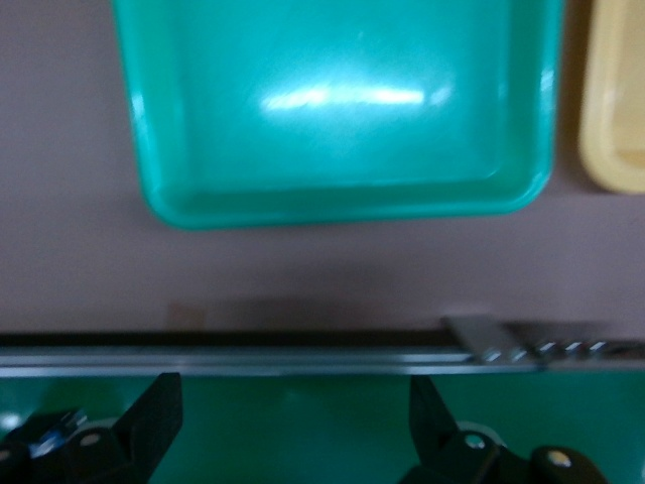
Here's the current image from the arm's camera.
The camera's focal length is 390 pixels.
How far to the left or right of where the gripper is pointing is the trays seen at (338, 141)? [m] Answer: Maybe 0.020 m right.
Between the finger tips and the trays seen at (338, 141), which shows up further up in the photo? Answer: In the photo, the trays seen at (338, 141) appears further up.
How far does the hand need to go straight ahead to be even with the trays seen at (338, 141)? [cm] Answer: Estimated 10.8 cm.
